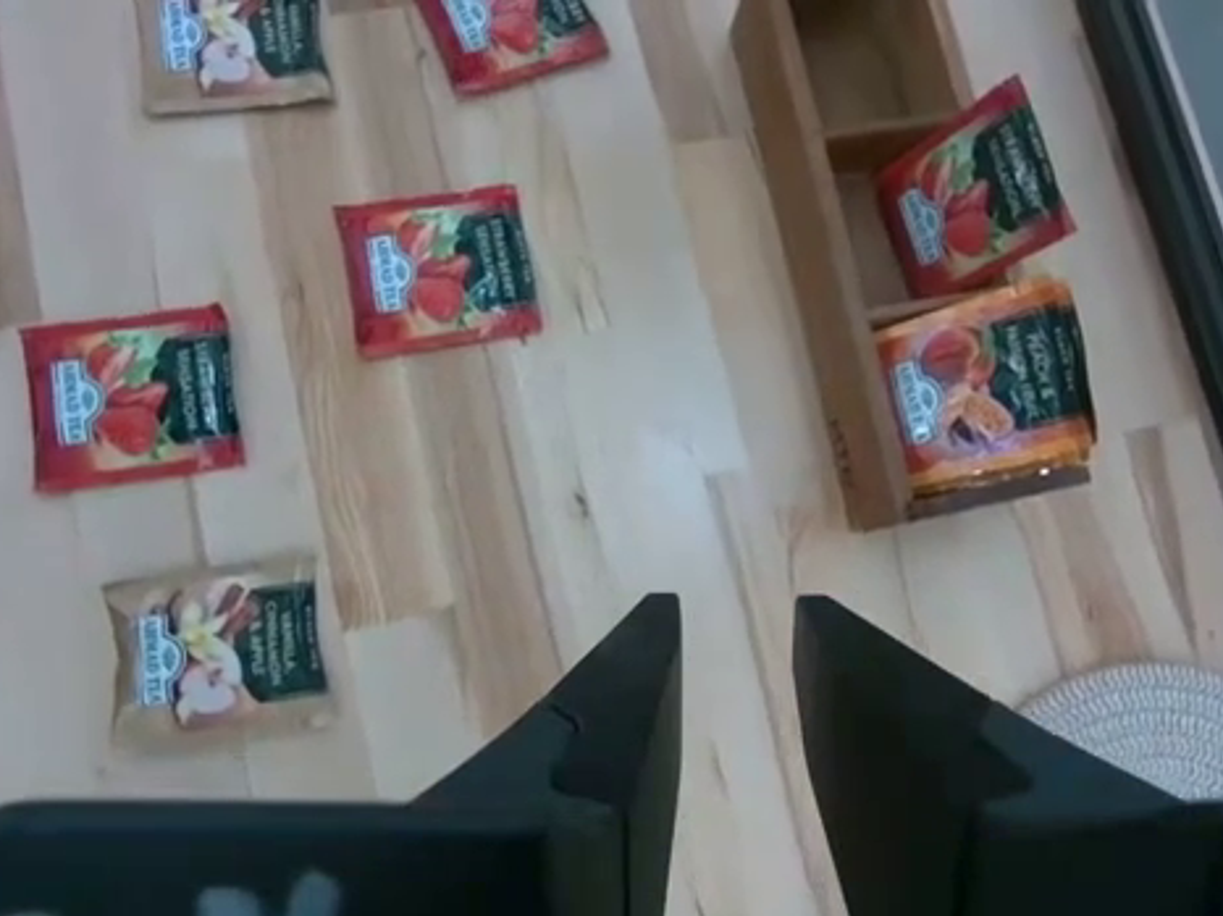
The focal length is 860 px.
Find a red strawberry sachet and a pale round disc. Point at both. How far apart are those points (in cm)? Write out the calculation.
Red strawberry sachet: at (132, 376), depth ≈ 32.7 cm
Pale round disc: at (1169, 720), depth ≈ 36.8 cm
Difference in the image plane ≈ 44.9 cm
Depth difference = 36.8 - 32.7 = 4.1 cm
Total distance = √(difference in the image plane² + depth difference²) = √(44.9² + 4.1²) = 45.1 cm
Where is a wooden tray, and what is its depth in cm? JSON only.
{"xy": [854, 80], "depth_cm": 39.5}
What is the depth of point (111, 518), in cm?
32.3
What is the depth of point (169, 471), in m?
0.327
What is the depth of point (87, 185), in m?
0.340
